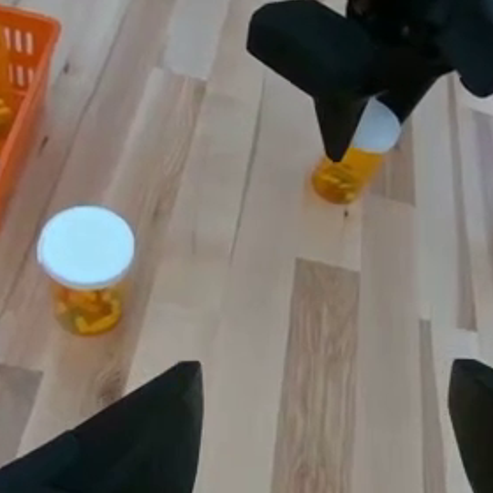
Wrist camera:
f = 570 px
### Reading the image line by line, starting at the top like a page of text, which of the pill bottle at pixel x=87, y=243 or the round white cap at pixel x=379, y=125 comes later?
The pill bottle

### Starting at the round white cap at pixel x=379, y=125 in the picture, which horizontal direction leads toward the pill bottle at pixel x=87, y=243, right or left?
Left

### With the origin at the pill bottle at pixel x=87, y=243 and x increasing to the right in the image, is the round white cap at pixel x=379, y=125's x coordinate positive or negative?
Positive

